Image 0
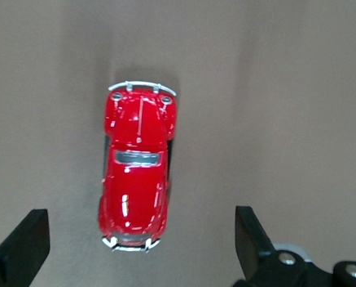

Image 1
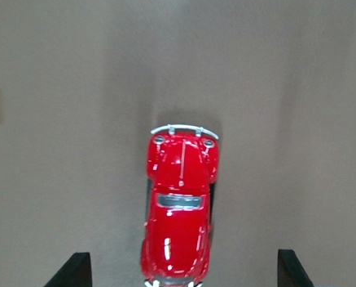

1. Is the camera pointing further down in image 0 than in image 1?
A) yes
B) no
A) yes
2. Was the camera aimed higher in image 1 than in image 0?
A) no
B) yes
B) yes
